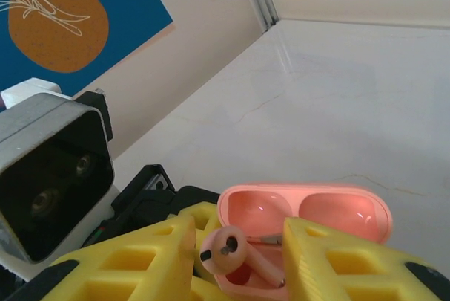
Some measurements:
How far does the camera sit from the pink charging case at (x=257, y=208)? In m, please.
Approximately 0.111 meters
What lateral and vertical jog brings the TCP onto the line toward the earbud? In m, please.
0.004 meters left; 0.004 meters down
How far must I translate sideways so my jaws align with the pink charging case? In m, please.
0.007 meters right
